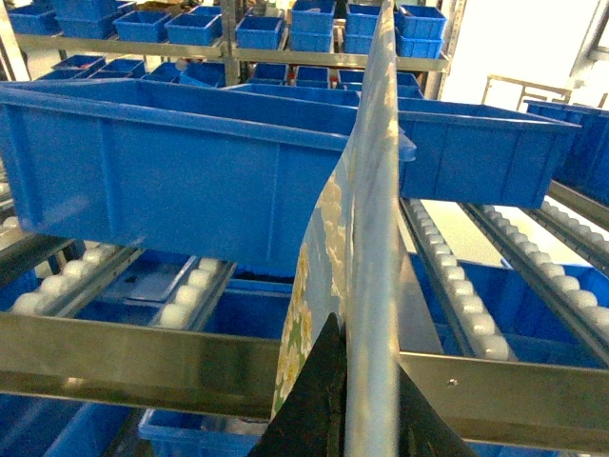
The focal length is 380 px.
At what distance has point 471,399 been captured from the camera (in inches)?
12.54

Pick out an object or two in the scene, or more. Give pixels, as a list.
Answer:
- flower gift bag [366,189]

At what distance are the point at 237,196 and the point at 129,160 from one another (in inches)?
4.81

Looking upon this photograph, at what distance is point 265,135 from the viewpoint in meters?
0.367

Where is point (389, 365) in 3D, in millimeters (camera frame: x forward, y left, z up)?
(69, -14, -23)

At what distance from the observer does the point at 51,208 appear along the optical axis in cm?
44.3

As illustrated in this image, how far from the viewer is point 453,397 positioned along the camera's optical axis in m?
0.316

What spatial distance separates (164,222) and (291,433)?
1.341 feet

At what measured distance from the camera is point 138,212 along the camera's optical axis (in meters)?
0.431

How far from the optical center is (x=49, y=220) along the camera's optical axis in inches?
17.69

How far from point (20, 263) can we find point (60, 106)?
0.207 metres

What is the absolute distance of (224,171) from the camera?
399 mm

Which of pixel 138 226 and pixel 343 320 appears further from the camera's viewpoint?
pixel 138 226

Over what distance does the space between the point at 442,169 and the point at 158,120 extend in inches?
21.13

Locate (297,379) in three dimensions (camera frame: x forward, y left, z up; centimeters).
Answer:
(7.3, 0.3, -2.7)

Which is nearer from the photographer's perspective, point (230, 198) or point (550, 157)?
point (230, 198)

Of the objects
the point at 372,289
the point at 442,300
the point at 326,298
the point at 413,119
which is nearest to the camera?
the point at 372,289

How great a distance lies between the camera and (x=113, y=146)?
40.1cm
